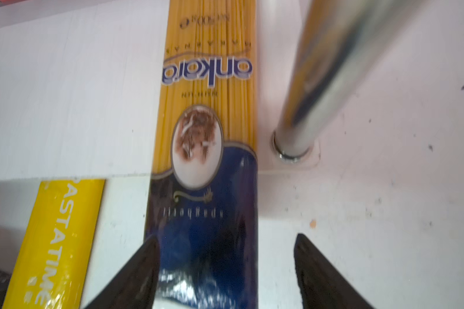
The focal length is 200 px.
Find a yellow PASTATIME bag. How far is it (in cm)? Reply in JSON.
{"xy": [52, 261], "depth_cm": 20.8}
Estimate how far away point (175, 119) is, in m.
0.149
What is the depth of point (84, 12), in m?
0.244
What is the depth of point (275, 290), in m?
0.185
